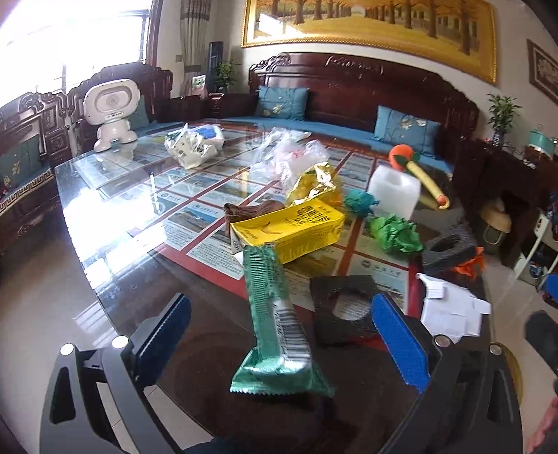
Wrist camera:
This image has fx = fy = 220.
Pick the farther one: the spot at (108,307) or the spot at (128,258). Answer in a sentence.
The spot at (128,258) is the more distant one.
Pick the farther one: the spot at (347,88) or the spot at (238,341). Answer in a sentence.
The spot at (347,88) is the more distant one.
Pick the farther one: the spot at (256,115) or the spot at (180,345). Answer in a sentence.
The spot at (256,115) is the more distant one.
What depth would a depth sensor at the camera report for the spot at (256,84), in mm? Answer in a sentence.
That's 1957 mm.
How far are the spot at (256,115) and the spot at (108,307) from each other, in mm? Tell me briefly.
Around 2113 mm.
